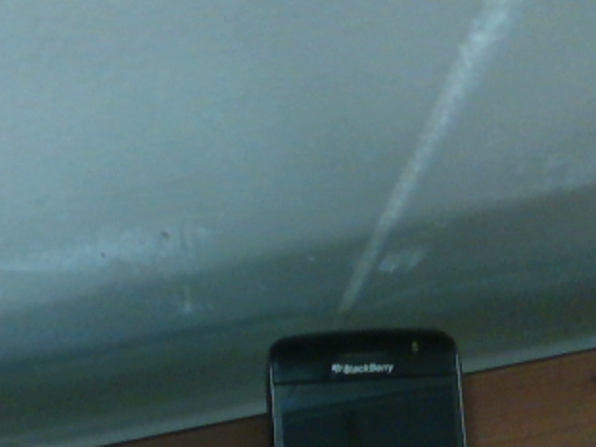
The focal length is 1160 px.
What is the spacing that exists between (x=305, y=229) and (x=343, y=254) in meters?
0.033

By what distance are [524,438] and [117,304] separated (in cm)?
13.7

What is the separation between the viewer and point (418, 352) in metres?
0.343

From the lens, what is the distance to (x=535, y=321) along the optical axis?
1.516 ft

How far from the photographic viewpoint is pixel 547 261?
0.353m

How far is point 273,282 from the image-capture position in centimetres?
30.2

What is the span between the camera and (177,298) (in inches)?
11.60

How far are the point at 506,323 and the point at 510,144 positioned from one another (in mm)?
232

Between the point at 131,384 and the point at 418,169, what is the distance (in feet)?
0.683

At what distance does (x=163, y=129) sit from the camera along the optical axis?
7.20 inches

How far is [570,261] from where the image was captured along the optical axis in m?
0.360

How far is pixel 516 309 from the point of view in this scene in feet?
1.406

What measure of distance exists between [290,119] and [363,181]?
0.142 feet

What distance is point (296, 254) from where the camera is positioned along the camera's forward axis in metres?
0.277

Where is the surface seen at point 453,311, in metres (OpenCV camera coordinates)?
(0.054, 0.031, 0.406)

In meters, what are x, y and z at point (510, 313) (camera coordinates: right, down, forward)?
(0.079, 0.034, 0.435)

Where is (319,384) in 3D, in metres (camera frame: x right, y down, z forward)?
(0.006, 0.047, 0.339)

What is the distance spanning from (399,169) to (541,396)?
149 millimetres
